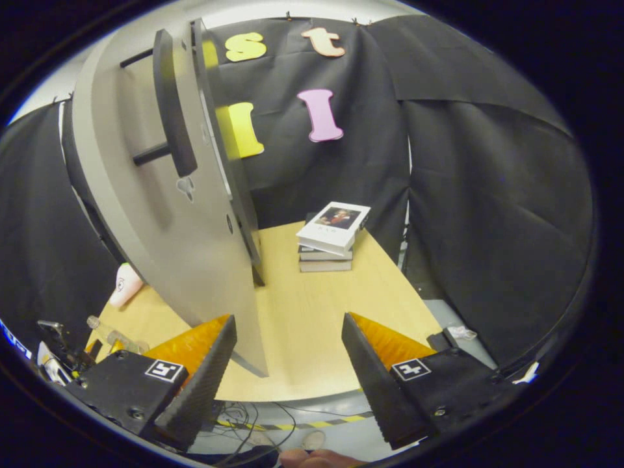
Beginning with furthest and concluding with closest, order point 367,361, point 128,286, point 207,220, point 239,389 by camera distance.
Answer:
1. point 128,286
2. point 239,389
3. point 207,220
4. point 367,361

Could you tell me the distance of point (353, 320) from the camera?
4.98 inches

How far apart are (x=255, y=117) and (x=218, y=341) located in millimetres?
671

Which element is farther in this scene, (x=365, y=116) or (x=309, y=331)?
(x=365, y=116)

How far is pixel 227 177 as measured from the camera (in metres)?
0.321

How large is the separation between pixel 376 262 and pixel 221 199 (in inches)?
16.75

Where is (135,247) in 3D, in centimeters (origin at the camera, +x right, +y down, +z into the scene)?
(-8.2, 0.7, 7.1)

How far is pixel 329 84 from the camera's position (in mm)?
504

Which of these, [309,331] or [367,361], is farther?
[309,331]

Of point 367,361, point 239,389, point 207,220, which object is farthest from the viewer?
point 239,389

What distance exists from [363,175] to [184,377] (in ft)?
2.426

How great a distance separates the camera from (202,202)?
0.188 m

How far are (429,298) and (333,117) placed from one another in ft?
3.348

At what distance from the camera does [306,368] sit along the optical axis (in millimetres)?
324

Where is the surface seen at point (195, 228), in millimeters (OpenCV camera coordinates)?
(-97, -6, 155)

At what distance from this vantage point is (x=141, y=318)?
41.0 cm

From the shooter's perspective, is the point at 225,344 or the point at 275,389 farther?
the point at 275,389

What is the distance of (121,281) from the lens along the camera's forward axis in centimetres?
41.1

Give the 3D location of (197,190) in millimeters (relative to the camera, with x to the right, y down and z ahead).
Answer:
(-112, -51, 179)

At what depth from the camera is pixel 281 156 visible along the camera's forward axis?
0.614 meters

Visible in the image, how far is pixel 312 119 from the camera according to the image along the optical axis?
0.564m

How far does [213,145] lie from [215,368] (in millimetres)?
359

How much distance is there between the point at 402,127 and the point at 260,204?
0.604 metres
